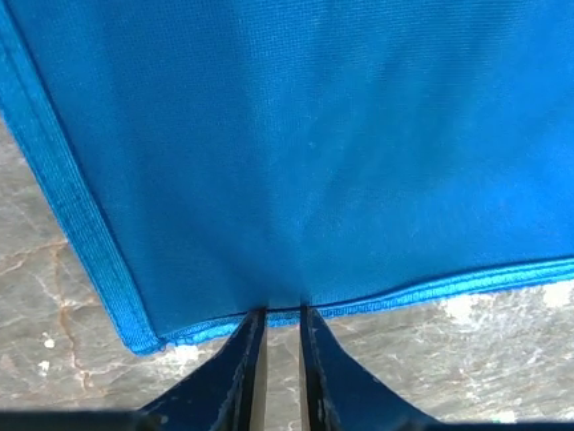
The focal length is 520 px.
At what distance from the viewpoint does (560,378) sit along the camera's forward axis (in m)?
0.22

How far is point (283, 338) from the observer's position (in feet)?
0.56

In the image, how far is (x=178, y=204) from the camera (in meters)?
0.12

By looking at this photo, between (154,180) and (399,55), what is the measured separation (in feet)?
0.19

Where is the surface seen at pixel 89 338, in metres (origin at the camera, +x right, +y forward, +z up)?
(-0.060, 0.155, -0.037)

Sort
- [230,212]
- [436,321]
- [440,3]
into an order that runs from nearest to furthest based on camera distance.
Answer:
[440,3], [230,212], [436,321]

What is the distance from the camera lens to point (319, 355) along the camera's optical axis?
105 mm

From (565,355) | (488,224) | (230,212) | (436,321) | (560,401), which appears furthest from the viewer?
(560,401)

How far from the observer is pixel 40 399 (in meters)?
0.17

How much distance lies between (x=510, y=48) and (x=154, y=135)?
77mm

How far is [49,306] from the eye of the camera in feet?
0.47

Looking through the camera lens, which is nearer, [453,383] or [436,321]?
[436,321]

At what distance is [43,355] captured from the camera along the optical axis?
157 millimetres

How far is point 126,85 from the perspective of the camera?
0.337ft

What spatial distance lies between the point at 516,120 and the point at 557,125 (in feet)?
0.04

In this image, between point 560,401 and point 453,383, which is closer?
point 453,383

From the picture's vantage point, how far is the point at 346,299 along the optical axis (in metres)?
0.16

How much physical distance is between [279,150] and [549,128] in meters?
0.07

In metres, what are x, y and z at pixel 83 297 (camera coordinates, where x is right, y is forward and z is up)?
(-0.056, 0.142, -0.023)

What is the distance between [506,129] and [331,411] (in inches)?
3.33

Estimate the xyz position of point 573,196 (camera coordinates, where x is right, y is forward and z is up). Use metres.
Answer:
(0.080, 0.145, 0.005)

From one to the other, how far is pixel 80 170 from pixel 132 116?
0.02 metres

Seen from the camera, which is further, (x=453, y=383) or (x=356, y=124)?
(x=453, y=383)
